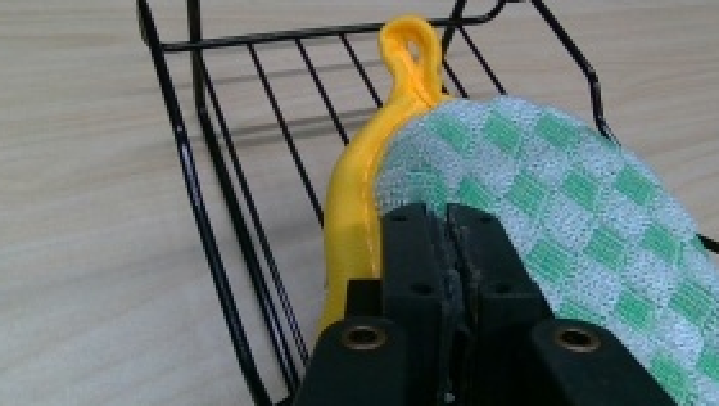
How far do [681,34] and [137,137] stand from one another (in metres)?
0.310

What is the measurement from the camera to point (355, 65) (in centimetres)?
24.4

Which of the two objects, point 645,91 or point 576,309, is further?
point 645,91

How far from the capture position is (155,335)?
17.0 centimetres

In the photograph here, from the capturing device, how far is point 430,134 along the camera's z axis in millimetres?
148

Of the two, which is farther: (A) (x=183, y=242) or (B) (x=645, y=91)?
(B) (x=645, y=91)

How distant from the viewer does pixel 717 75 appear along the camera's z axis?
311 mm

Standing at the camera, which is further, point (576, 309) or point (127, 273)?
point (127, 273)

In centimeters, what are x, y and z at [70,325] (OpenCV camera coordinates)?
(-8.6, 3.6, 16.7)

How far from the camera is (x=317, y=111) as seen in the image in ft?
0.772

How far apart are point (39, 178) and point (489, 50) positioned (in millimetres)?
207

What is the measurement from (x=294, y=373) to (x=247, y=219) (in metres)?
0.059

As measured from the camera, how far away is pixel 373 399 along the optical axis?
0.061 meters

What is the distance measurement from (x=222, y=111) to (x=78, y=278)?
0.082 m

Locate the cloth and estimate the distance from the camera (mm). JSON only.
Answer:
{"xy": [576, 235], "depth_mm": 141}

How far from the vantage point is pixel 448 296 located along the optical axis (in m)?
0.086

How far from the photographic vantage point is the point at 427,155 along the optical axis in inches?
5.65

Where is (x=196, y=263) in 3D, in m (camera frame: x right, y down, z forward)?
(-0.054, 0.020, 0.187)
